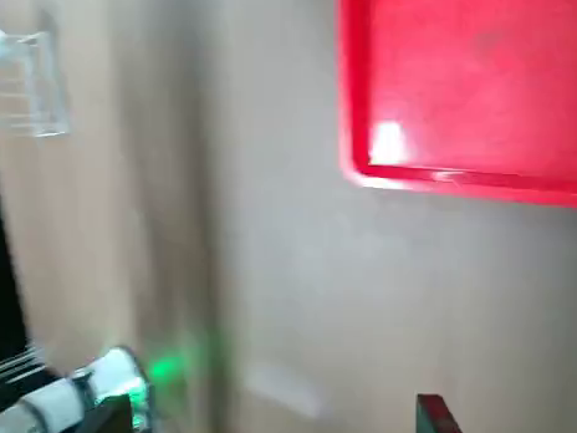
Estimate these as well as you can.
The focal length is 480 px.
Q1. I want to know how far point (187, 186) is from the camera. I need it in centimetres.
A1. 89.4

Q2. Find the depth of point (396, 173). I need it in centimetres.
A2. 58.5

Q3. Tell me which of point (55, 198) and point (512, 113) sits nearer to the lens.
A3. point (512, 113)

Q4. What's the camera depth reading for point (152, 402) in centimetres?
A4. 117.4

